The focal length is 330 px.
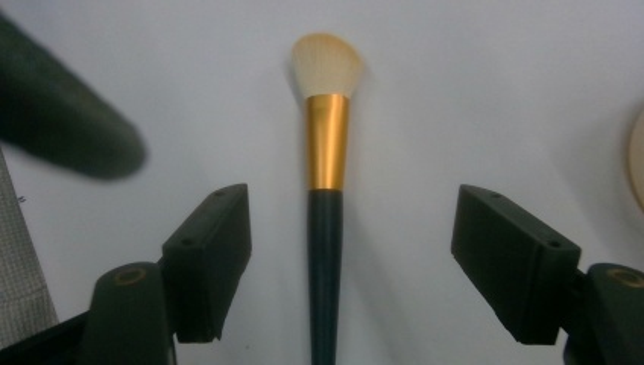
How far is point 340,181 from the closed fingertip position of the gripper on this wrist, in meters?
0.048

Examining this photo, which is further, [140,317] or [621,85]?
[621,85]

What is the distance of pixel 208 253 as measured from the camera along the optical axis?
0.069 m

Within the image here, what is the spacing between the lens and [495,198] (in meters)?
0.090

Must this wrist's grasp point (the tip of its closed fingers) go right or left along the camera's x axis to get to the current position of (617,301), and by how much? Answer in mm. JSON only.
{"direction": "right", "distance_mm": 42}

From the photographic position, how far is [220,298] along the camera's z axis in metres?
0.075

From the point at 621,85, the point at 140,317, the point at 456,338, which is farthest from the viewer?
the point at 621,85

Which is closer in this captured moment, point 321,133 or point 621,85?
point 321,133

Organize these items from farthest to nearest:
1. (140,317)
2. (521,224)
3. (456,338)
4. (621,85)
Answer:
(621,85)
(456,338)
(521,224)
(140,317)

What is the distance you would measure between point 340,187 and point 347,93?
0.161 ft

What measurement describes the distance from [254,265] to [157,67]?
0.116m

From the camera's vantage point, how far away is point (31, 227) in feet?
0.522

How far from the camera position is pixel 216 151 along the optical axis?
6.67 inches

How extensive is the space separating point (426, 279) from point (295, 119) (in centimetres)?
10.5

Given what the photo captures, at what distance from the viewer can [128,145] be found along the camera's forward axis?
16.8 cm

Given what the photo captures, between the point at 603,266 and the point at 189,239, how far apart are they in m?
0.084

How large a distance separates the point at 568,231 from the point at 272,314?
0.158m

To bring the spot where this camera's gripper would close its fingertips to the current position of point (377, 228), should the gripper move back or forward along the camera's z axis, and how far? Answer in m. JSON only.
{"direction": "forward", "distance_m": 0.055}

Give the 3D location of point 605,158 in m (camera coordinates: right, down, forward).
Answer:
(0.154, -0.013, 0.178)

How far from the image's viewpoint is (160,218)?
0.535 feet

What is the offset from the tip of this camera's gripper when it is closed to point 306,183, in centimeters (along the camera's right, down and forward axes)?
(-1.7, -0.6, 5.6)

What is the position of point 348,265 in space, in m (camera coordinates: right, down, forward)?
(0.013, 0.041, 0.164)

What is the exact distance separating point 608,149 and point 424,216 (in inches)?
4.35

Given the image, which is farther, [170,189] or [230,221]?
[170,189]

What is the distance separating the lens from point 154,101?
172mm

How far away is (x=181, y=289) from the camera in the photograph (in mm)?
67

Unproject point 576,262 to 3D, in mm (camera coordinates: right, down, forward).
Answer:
(52, 16, 66)
